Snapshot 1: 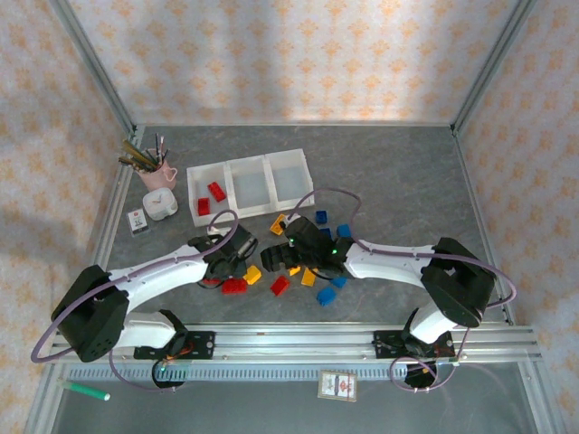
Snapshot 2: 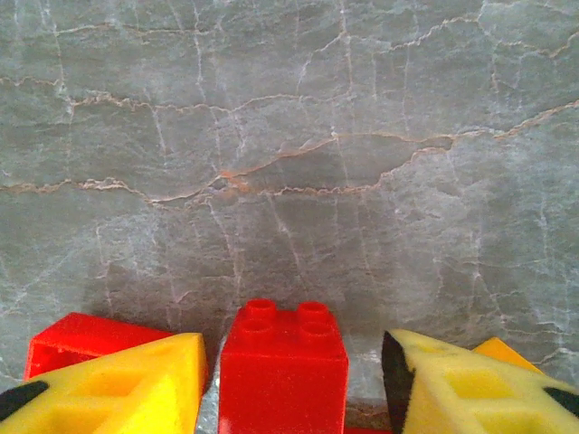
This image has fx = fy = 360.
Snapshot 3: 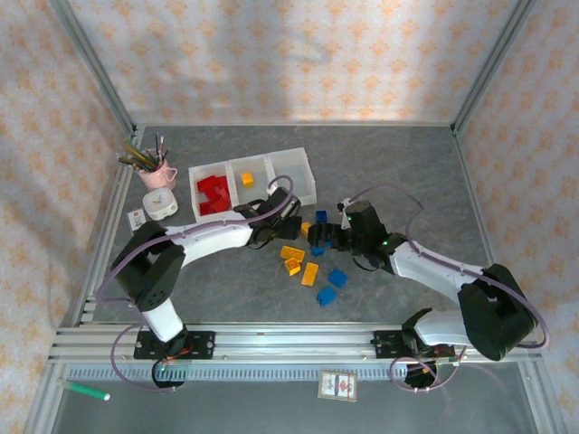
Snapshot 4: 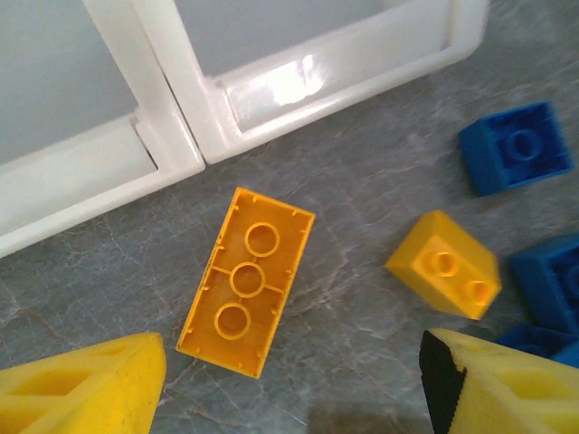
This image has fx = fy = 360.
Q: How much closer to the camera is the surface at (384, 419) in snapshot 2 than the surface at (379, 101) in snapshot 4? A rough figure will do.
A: 5 cm
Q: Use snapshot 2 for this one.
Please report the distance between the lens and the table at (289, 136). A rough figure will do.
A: 11 cm
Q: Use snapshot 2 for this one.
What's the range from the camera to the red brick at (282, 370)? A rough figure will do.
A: 9 cm
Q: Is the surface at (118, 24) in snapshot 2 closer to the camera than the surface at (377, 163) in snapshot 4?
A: Yes
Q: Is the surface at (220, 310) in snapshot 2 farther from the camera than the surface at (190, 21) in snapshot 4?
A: No
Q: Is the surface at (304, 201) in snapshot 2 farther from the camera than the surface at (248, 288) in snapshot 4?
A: No
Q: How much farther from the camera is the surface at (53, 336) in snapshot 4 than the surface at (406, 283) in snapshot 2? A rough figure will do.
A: 3 cm
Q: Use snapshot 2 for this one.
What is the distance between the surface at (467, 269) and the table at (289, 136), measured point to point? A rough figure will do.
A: 7 cm
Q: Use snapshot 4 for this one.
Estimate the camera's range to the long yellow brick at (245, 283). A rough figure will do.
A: 13 cm
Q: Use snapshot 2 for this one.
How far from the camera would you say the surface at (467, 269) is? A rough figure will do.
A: 12 cm
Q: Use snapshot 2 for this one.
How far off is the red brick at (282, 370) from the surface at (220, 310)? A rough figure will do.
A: 4 cm
